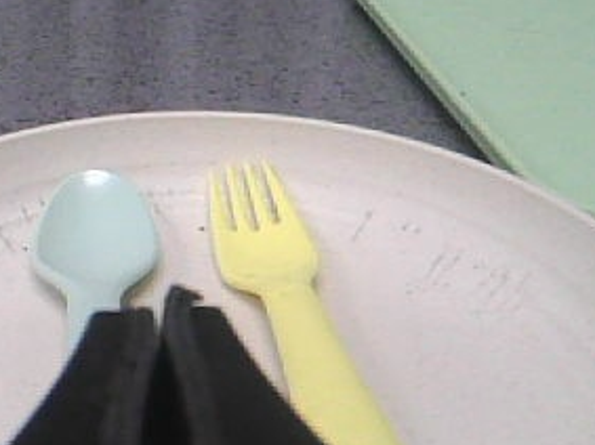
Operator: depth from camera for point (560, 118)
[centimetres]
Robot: 36.8 centimeters
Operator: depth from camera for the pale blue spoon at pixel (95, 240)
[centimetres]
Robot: 27.2 centimeters
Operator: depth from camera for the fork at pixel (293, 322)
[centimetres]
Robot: 24.6 centimeters
